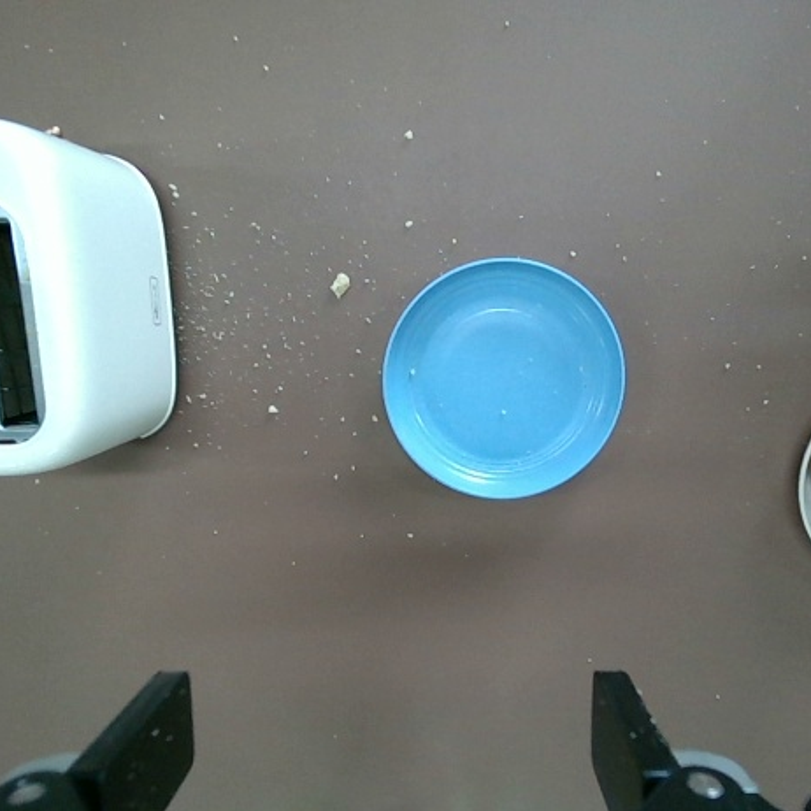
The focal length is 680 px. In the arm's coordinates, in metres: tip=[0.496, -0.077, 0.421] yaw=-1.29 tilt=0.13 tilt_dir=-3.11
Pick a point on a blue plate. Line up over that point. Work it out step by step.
Blue plate: at (504, 376)
Going straight down, the gripper lands at: (441, 393)
Gap right in the picture ≈ 0.053 m
Gap up in the picture ≈ 0.014 m
Picture right, in the arm's axes = (cos(yaw), sin(yaw)) = (cos(-1.29), sin(-1.29)) = (0.277, -0.961)
Picture up, in the arm's axes = (-sin(yaw), cos(yaw)) = (0.961, 0.277)
Move = gap right × picture right + gap up × picture up = 0.053 × (0.277, -0.961) + 0.014 × (0.961, 0.277) = (0.028, -0.047) m
New position = tip + move = (0.496, -0.077) + (0.028, -0.047) = (0.524, -0.124) m
Length of the move = √(0.028² + (-0.047)²) = 0.055 m
Already lined up (within 0.02 m)? 0.055 ≥ 0.02, so no
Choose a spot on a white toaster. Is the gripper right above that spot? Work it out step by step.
White toaster: at (48, 223)
Going straight down, the gripper lands at: (441, 393)
Gap right in the picture ≈ -0.234 m
Gap up in the picture ≈ 0.133 m
Picture right, in the arm's axes = (cos(yaw), sin(yaw)) = (cos(-1.29), sin(-1.29)) = (0.277, -0.961)
Picture up, in the arm's axes = (-sin(yaw), cos(yaw)) = (0.961, 0.277)
Move = gap right × picture right + gap up × picture up = -0.234 × (0.277, -0.961) + 0.133 × (0.961, 0.277) = (0.063, 0.262) m
New position = tip + move = (0.496, -0.077) + (0.063, 0.262) = (0.559, 0.185) m
Length of the move = √(0.063² + 0.262²) = 0.269 m
Lined up (within 0.02 m)? 0.269 ≥ 0.02, so no
